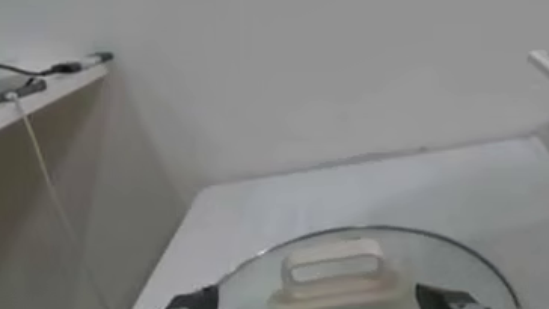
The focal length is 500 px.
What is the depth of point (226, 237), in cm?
59.5
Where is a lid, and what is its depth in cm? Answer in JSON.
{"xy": [329, 285], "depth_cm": 40.4}
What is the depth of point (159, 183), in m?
0.773
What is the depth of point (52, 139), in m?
0.763
